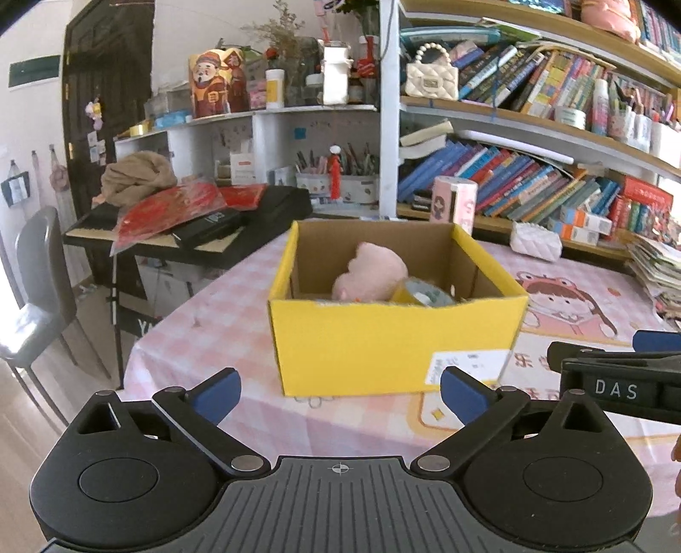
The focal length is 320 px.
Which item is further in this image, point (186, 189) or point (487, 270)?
point (186, 189)

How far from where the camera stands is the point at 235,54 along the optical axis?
0.755 metres

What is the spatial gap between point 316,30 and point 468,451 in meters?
1.096

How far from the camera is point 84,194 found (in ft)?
5.376

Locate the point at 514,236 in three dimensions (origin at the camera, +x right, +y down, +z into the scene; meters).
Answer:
(0.387, -0.129, 0.634)

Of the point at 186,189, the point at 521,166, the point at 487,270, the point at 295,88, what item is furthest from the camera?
the point at 186,189

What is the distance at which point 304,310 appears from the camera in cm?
25.6

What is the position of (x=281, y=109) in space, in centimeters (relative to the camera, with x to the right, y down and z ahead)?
(-17.4, -53.0, 79.3)

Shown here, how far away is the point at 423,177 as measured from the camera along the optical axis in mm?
780

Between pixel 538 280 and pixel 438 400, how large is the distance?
0.400 m

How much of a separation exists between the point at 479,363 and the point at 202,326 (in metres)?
0.357

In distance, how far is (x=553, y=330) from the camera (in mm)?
405

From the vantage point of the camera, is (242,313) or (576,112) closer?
(242,313)

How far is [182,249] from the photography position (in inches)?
25.02

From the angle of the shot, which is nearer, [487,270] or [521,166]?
[487,270]

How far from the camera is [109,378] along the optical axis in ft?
3.997

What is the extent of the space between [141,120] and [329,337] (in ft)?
5.440

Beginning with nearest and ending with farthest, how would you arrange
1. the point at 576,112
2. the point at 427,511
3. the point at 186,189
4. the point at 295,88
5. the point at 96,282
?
the point at 427,511 → the point at 576,112 → the point at 295,88 → the point at 186,189 → the point at 96,282

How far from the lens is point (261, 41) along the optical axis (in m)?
0.842

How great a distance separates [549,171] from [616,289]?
0.342 metres

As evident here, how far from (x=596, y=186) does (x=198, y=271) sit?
1.388 m

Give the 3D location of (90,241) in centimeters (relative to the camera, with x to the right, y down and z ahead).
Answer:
(-81.8, -16.8, 78.4)

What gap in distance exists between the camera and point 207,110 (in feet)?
2.707
